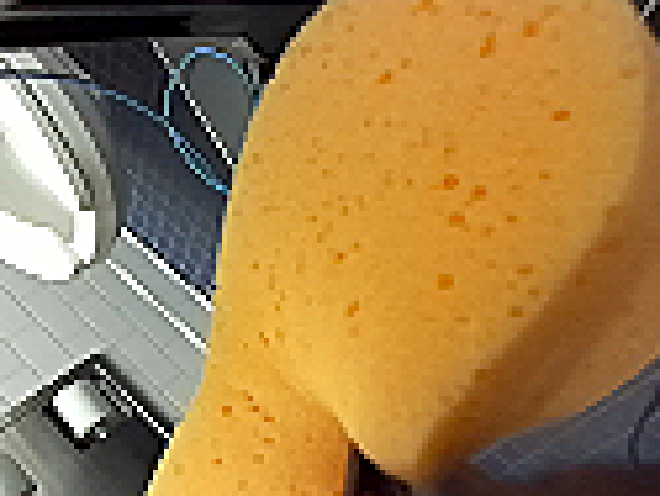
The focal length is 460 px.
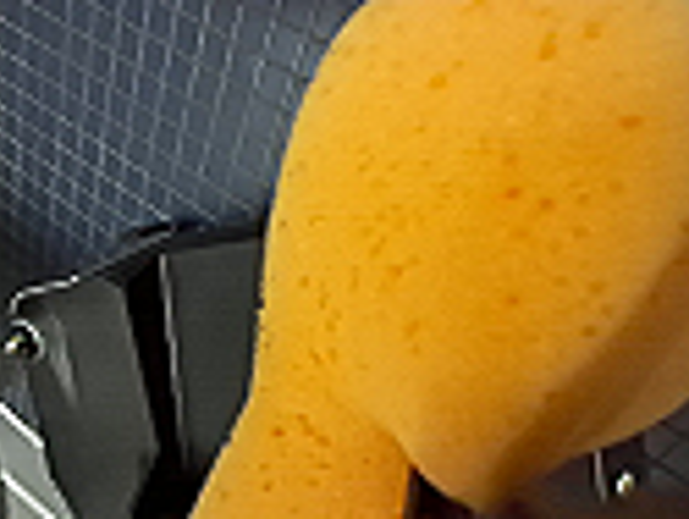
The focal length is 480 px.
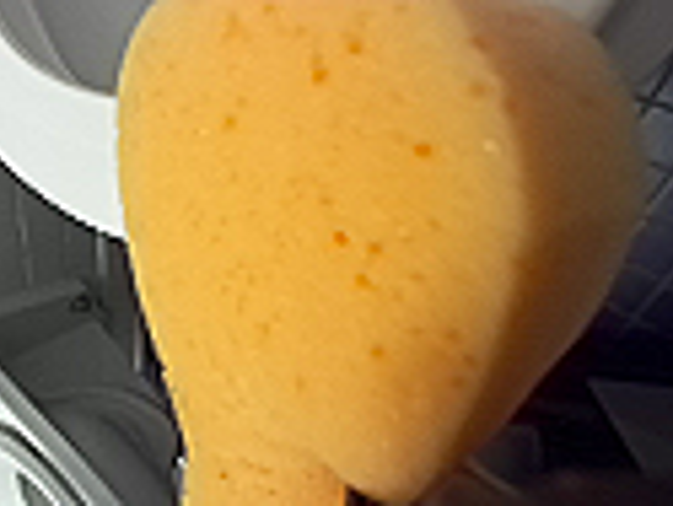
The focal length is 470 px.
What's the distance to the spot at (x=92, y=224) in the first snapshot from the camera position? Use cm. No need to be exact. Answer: ~66 cm
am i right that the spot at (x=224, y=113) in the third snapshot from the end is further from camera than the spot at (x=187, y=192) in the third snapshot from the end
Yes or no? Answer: no
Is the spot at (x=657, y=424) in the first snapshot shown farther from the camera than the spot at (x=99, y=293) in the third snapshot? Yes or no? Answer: no
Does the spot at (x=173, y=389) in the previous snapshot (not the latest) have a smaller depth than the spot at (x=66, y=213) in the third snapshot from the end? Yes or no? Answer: yes
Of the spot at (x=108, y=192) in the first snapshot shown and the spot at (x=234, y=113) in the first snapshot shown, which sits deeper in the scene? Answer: the spot at (x=108, y=192) in the first snapshot shown
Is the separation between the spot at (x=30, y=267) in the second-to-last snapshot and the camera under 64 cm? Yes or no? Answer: no
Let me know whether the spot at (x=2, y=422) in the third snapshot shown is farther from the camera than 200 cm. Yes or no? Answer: no
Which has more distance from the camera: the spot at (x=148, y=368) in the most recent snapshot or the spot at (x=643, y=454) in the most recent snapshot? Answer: the spot at (x=148, y=368) in the most recent snapshot
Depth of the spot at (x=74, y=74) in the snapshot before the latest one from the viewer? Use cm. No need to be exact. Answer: ~81 cm
